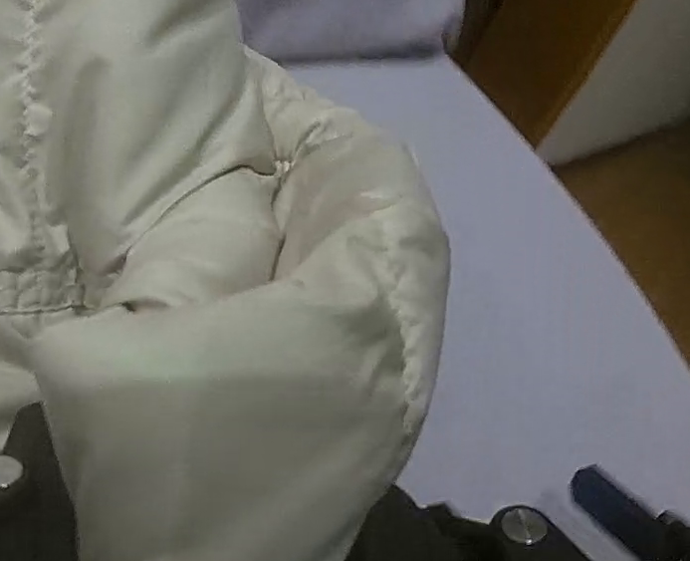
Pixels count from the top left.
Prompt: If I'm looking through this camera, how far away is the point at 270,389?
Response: About 65 millimeters.

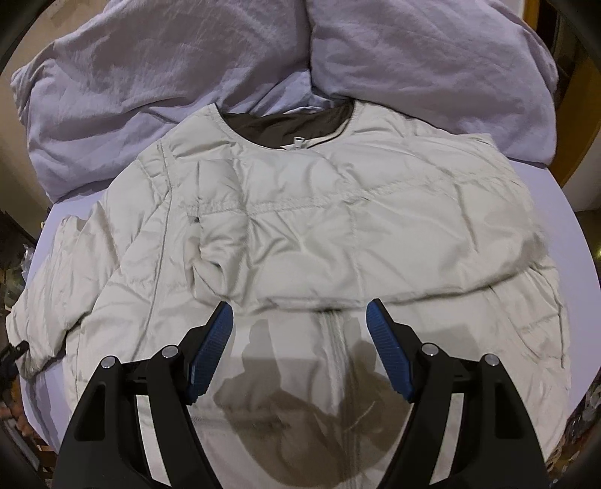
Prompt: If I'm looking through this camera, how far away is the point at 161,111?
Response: About 287 millimeters.

